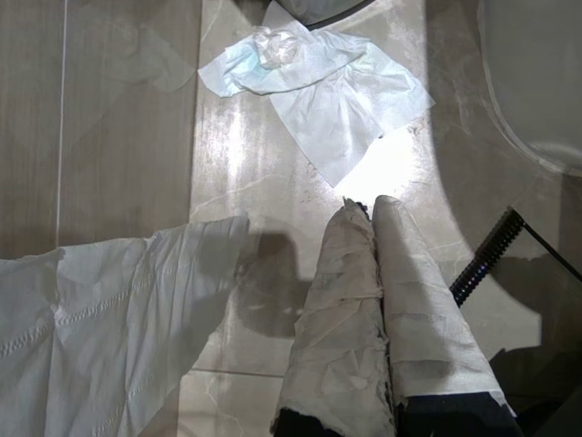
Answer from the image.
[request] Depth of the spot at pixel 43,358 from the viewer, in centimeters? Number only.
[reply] 14.4
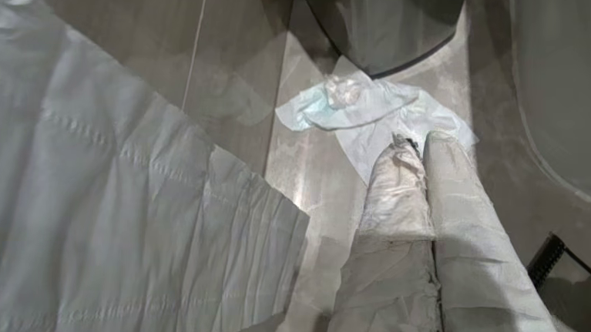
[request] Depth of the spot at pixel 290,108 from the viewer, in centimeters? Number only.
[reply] 73.3
